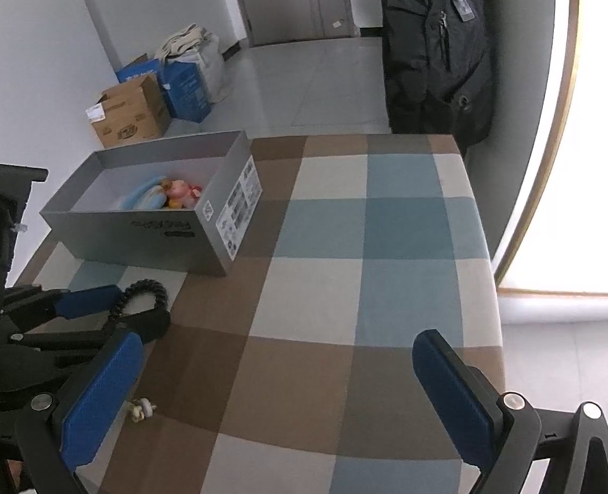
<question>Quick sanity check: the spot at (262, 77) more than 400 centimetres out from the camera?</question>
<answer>no</answer>
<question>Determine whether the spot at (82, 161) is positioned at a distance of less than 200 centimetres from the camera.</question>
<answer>yes</answer>
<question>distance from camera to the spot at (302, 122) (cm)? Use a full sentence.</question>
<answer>The distance from the camera to the spot at (302, 122) is 121.4 centimetres.</answer>
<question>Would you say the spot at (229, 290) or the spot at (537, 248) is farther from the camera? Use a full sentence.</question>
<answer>Seen from the camera, of the spot at (229, 290) and the spot at (537, 248) the further one is the spot at (537, 248).</answer>
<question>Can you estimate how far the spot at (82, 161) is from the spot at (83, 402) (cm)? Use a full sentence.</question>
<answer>The distance of the spot at (83, 402) from the spot at (82, 161) is about 128.5 centimetres.</answer>
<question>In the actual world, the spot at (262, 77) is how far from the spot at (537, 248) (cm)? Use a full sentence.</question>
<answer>The spot at (262, 77) and the spot at (537, 248) sit about 169.7 centimetres from each other.</answer>
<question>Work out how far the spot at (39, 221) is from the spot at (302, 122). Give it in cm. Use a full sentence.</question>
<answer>In the real scene, the spot at (39, 221) and the spot at (302, 122) are separated by 106.7 centimetres, point to point.</answer>
